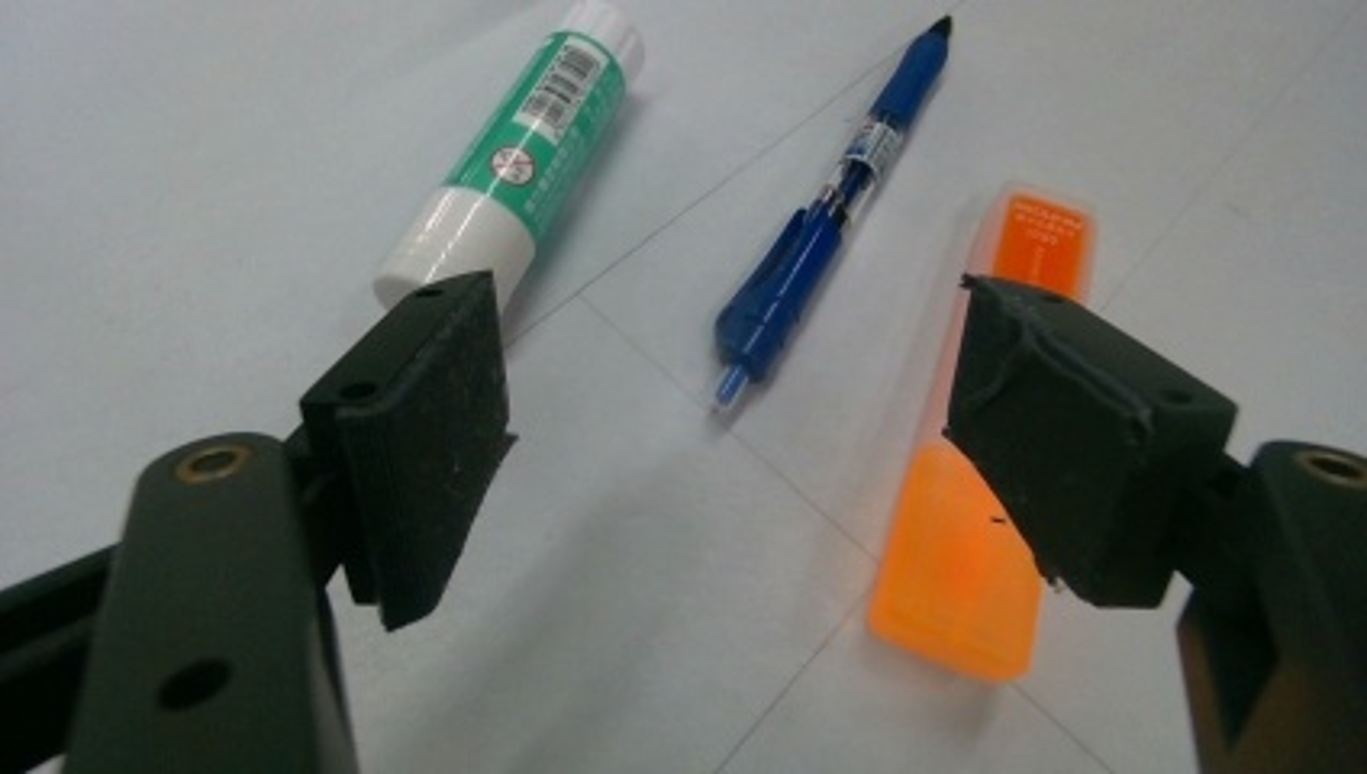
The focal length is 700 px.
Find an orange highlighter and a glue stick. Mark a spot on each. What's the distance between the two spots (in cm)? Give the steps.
Orange highlighter: pixel (955, 591), depth ≈ 12.1 cm
Glue stick: pixel (475, 233), depth ≈ 14.6 cm
Gap across the image ≈ 11.3 cm
Depth gap = 14.6 - 12.1 = 2.5 cm
Distance = √(gap across the image² + depth gap²) = √(11.3² + 2.5²) = 11.6 cm
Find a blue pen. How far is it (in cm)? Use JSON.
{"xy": [756, 320], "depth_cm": 15.4}
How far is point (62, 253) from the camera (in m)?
0.168
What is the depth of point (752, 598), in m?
0.135
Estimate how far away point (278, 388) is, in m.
0.153
